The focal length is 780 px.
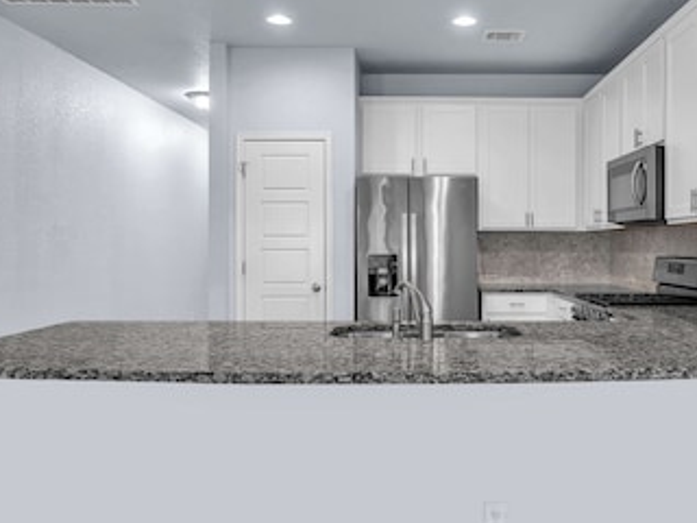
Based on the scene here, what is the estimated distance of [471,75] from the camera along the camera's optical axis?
579 centimetres

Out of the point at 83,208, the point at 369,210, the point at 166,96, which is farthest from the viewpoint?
the point at 166,96

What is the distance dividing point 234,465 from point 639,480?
123 cm

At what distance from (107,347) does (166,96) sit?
5016 millimetres

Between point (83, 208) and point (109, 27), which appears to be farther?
point (83, 208)

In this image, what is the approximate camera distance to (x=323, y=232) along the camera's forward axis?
522 cm

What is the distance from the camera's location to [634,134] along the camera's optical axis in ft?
13.6

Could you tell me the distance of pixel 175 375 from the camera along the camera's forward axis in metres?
2.07

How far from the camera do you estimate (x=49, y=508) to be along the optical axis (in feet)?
8.11

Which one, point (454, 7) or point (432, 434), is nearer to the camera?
point (432, 434)

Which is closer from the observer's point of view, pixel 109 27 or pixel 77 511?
pixel 77 511

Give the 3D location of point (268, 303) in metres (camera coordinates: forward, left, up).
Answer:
(5.22, 0.51, -0.28)

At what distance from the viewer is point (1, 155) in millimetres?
4898

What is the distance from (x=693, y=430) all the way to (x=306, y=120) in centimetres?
347

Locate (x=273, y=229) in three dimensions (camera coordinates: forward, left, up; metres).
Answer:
(5.23, 0.49, 0.21)

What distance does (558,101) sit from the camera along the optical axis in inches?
213

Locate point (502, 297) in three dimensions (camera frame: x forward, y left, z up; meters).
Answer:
(5.12, -1.02, -0.24)

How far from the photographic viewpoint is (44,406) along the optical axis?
2.47m

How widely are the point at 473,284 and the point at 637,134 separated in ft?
4.89

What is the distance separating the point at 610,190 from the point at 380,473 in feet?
8.90

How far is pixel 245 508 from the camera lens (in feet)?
7.92

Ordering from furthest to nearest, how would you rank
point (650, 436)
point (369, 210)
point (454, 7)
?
1. point (369, 210)
2. point (454, 7)
3. point (650, 436)

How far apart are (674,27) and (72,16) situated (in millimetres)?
3352
